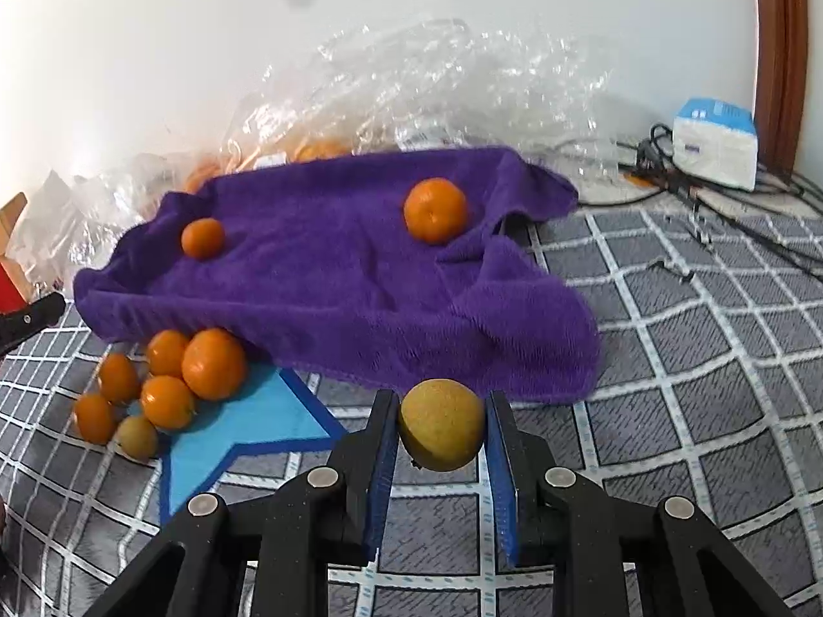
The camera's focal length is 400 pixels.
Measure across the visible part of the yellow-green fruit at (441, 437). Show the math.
Real size ≈ 2.7 cm
Opposite edges: (439, 471), (445, 379)
Size in the image = √((445 - 439)² + (471 - 379)²) = 92 px
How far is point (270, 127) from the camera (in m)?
0.411
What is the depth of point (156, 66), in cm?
40.4
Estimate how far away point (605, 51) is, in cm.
31.3
